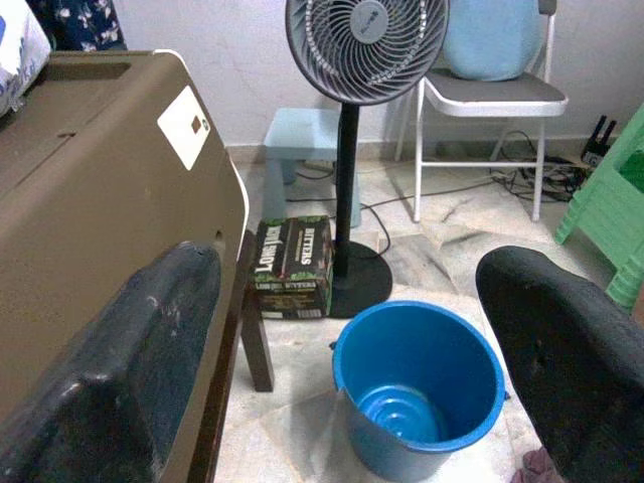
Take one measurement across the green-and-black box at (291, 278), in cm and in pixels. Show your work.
Actual size ~ 25.0 cm
Edge pixels: (291, 218), (291, 318)
Size in the image = 318 - 218 = 100 px
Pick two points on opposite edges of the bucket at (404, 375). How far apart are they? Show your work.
Actual size ~ 26.0 cm
Edge pixels: (360, 314), (458, 449)
Size in the image = sqrt((458 - 360)**2 + (449 - 314)**2) = 167 px
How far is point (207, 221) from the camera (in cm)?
36.9
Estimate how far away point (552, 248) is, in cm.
121.1
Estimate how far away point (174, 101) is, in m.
0.36
